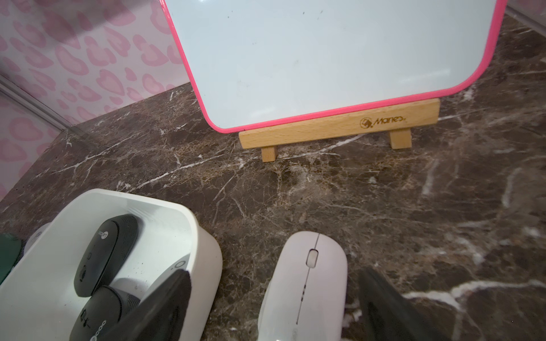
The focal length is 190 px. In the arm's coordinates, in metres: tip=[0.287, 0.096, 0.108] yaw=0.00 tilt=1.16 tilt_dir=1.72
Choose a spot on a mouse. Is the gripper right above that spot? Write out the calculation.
Mouse: at (302, 309)
Going straight down, the gripper lands at: (301, 299)
Gap right in the image ≈ 0.000 m
Gap up in the image ≈ -0.006 m
Image right, in the arm's axes = (cos(yaw), sin(yaw)) = (cos(0.00), sin(0.00)) = (1.000, 0.000)
Image up, in the arm's axes = (-sin(yaw), cos(yaw)) = (0.000, 1.000)
Move = gap right × image right + gap up × image up = 0.000 × (1.000, 0.000) + (-0.006) × (0.000, 1.000) = (0.000, -0.006) m
Target = tip + move = (0.287, 0.096) + (0.000, -0.006) = (0.287, 0.090) m
Length of the move = √(0.000² + (-0.006)²) = 0.006 m
Lined up (within 0.02 m)? 0.006 < 0.02, so yes
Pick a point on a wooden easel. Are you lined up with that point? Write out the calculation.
Wooden easel: at (393, 118)
Going straight down, the gripper lands at: (301, 299)
Gap right in the image ≈ 0.104 m
Gap up in the image ≈ 0.124 m
Image right, in the arm's axes = (cos(yaw), sin(yaw)) = (cos(0.00), sin(0.00)) = (1.000, 0.000)
Image up, in the arm's axes = (-sin(yaw), cos(yaw)) = (0.000, 1.000)
Move = gap right × image right + gap up × image up = 0.104 × (1.000, 0.000) + 0.124 × (0.000, 1.000) = (0.104, 0.124) m
Target = tip + move = (0.287, 0.096) + (0.104, 0.124) = (0.391, 0.220) m
Length of the move = √(0.104² + 0.124²) = 0.162 m
Lined up (within 0.02 m)? 0.162 ≥ 0.02, so no
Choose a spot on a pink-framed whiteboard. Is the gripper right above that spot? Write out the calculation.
Pink-framed whiteboard: at (283, 60)
Going straight down, the gripper lands at: (301, 299)
Gap right in the image ≈ 0.018 m (as if seen from straight overhead; perspective puts the point's pixel left of the landing spot)
Gap up in the image ≈ 0.181 m
Image right, in the arm's axes = (cos(yaw), sin(yaw)) = (cos(0.00), sin(0.00)) = (1.000, 0.000)
Image up, in the arm's axes = (-sin(yaw), cos(yaw)) = (0.000, 1.000)
Move = gap right × image right + gap up × image up = 0.018 × (1.000, 0.000) + 0.181 × (0.000, 1.000) = (0.018, 0.181) m
Target = tip + move = (0.287, 0.096) + (0.018, 0.181) = (0.305, 0.277) m
Length of the move = √(0.018² + 0.181²) = 0.182 m
Lined up (within 0.02 m)? 0.182 ≥ 0.02, so no
